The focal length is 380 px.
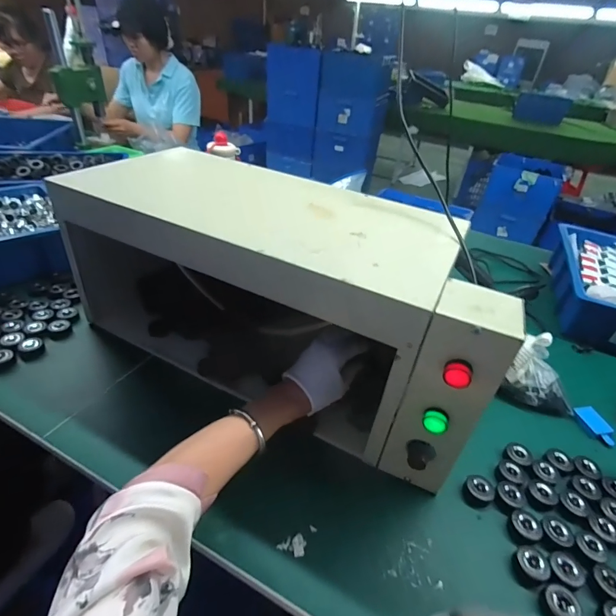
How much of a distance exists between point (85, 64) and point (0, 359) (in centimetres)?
125.5

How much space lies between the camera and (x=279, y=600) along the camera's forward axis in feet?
1.32

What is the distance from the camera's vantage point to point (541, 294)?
0.90 meters

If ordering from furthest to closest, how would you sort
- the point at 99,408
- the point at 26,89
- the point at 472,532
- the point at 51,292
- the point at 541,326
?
the point at 26,89 → the point at 541,326 → the point at 51,292 → the point at 99,408 → the point at 472,532

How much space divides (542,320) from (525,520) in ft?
1.78

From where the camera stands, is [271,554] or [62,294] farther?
[62,294]

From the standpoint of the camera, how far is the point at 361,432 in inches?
22.07

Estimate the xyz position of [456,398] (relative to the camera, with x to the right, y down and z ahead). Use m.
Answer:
(0.166, 0.102, 0.424)

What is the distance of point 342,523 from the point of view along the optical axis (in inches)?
19.53

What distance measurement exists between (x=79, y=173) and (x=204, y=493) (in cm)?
52.2

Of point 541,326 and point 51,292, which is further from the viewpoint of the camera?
point 541,326

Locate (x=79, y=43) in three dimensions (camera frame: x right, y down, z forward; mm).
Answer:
(-817, -944, 1351)

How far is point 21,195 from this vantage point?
93.1cm

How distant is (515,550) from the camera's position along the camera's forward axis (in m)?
0.46

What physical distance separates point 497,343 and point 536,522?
0.916 feet

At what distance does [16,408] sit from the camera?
1.826 ft

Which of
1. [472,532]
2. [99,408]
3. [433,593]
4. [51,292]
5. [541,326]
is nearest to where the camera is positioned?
[433,593]

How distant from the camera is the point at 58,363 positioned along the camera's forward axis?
2.138 ft

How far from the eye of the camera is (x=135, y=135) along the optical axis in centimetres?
154.2

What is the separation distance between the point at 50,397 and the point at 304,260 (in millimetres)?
458

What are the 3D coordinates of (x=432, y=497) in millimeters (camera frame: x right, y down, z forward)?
(169, 257, 514)

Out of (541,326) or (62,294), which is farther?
(541,326)

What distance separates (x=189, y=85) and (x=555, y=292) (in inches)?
63.91
